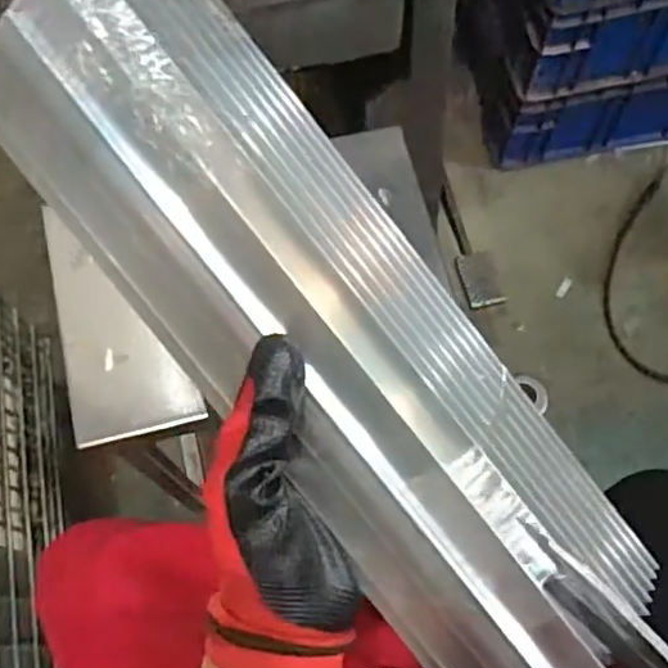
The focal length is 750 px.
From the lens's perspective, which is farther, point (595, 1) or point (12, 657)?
point (595, 1)

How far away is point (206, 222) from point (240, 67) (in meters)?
0.066

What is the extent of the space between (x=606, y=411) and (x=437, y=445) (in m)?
0.969

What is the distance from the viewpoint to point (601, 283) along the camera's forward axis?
1220 mm

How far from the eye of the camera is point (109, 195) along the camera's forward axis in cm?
29.3

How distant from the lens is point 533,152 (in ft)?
4.033

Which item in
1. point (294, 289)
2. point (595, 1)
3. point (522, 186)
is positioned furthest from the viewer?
point (522, 186)

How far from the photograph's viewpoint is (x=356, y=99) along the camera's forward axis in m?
0.821

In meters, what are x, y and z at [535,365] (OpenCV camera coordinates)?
(0.318, 0.055, 1.191)

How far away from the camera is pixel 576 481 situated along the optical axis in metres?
0.307

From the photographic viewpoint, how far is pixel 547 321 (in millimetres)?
1209

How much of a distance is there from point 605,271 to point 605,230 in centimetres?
6.8

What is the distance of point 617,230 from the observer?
1234 mm

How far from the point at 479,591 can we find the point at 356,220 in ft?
0.498

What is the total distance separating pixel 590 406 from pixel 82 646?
0.877 metres

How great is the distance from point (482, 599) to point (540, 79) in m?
0.955

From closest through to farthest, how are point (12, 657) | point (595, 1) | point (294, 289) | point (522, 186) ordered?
point (294, 289), point (12, 657), point (595, 1), point (522, 186)

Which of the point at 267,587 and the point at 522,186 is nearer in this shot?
the point at 267,587

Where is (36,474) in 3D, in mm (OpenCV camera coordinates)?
(-370, 177, 907)

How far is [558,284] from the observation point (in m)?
1.217

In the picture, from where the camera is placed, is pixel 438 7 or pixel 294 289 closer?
pixel 294 289

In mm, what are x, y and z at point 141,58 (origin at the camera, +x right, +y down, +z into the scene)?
(-67, -94, 271)

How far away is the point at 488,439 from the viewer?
0.917 feet
